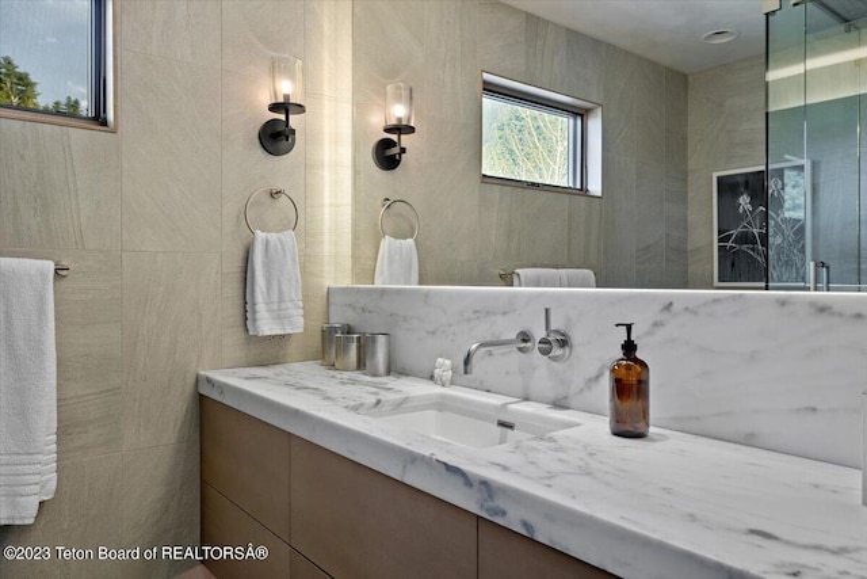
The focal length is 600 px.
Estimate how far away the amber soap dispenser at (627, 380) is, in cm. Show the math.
Endpoints: (629, 322), (629, 438)
Real size: about 21.3 cm
Apparent size = 438 - 322 = 116 px
Distance from the camera = focal length * real size / apparent size = 600 * 21.3 / 116 = 110.2 cm
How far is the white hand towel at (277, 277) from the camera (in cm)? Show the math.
Endpoints: (272, 232), (275, 336)
Real size: about 34.2 cm
Apparent size = sqrt((275 - 272)^2 + (336 - 232)^2) = 104 px
Distance from the camera = focal length * real size / apparent size = 600 * 34.2 / 104 = 197.3 cm
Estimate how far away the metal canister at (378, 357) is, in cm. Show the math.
Endpoints: (377, 333), (377, 376)
Real size: about 13.3 cm
Apparent size = 376 - 333 = 43 px
Distance from the camera = focal length * real size / apparent size = 600 * 13.3 / 43 = 185.6 cm
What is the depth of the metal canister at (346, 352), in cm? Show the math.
Endpoints: (348, 333), (348, 371)
Real size: about 12.2 cm
Apparent size = 371 - 333 = 38 px
Distance from the camera = focal length * real size / apparent size = 600 * 12.2 / 38 = 192.6 cm
